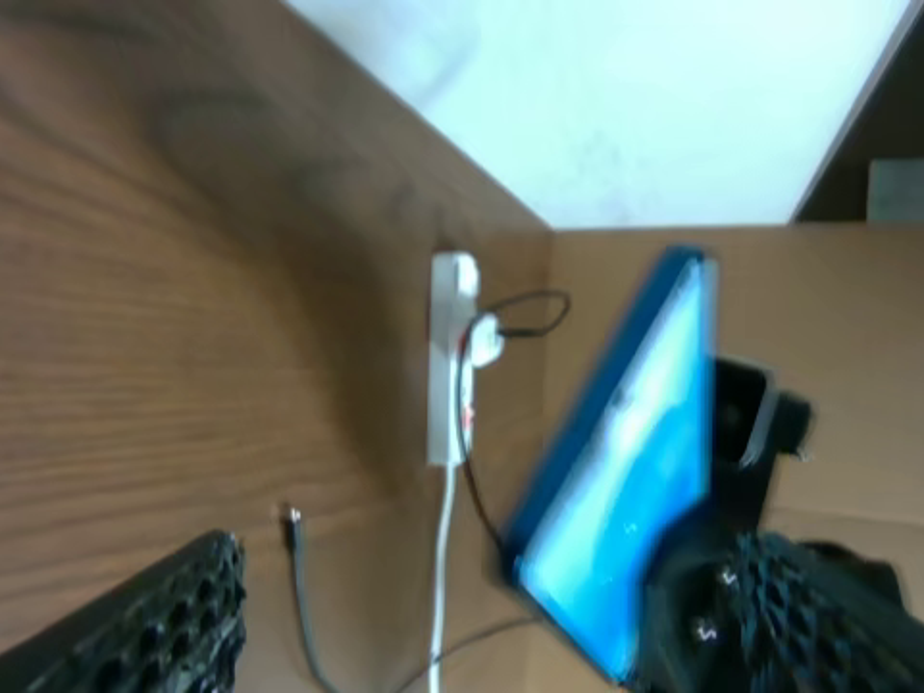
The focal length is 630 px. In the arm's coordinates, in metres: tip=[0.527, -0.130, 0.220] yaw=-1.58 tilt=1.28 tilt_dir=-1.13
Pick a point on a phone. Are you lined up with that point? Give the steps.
Phone: pixel (620, 480)
Going straight down, the gripper lands at: (480, 568)
Error right in the image ≈ 0.035 m
Error up in the image ≈ 0.007 m
Image right, in the arm's axes = (cos(yaw), sin(yaw)) = (cos(-1.58), sin(-1.58)) = (-0.009, -1.000)
Image up, in the arm's axes = (-sin(yaw), cos(yaw)) = (1.000, -0.009)
Move = error right × image right + error up × image up = 0.035 × (-0.009, -1.000) + 0.007 × (1.000, -0.009) = (0.007, -0.035) m
New position = tip + move = (0.527, -0.130) + (0.007, -0.035) = (0.534, -0.165) m
Length of the move = √(0.007² + (-0.035)²) = 0.036 m
Lined up (within 0.02 m)? 0.036 ≥ 0.02, so no
